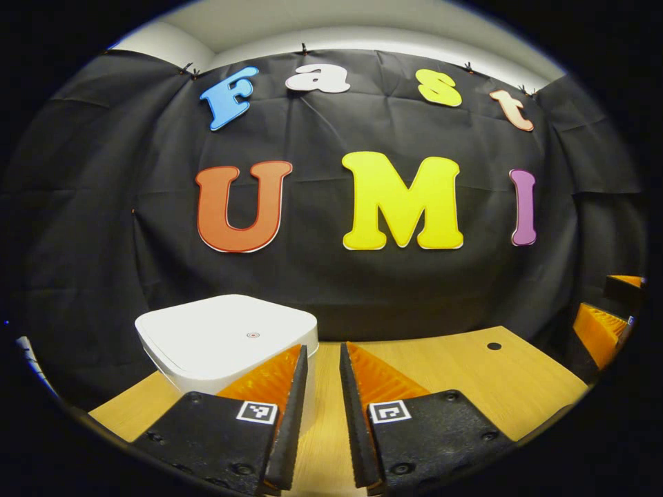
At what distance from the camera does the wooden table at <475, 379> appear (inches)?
14.0
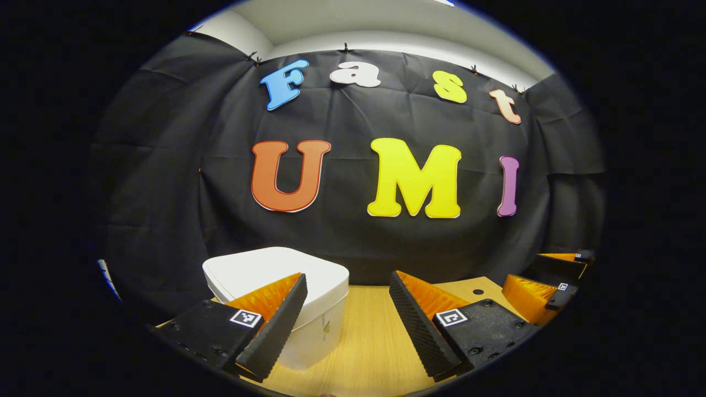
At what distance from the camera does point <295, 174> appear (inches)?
23.2
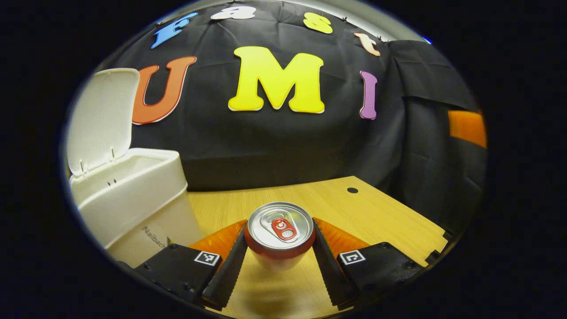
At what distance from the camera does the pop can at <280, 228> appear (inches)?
4.4
